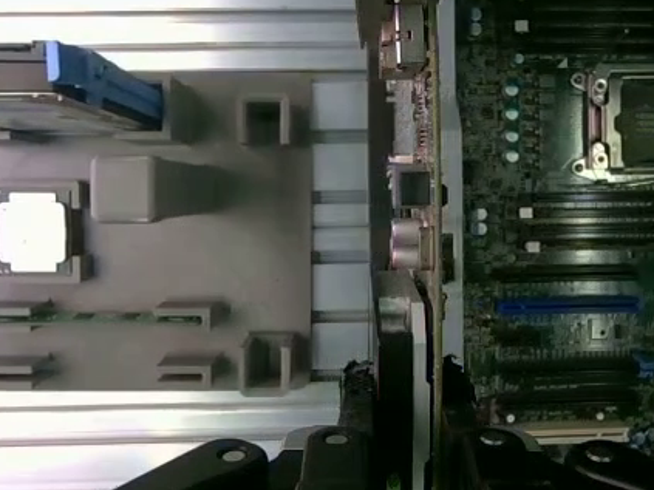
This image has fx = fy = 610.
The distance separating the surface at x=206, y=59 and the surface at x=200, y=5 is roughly 36 millimetres.
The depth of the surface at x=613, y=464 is 97 millimetres.
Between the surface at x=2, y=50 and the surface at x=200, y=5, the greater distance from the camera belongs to the surface at x=200, y=5.
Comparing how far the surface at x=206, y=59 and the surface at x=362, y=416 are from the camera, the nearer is the surface at x=362, y=416.
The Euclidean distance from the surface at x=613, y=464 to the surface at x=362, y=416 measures 49 millimetres.
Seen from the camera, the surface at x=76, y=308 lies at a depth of 413 millimetres.
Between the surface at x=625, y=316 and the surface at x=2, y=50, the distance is 372 millimetres.
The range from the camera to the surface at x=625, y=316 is 383 millimetres.
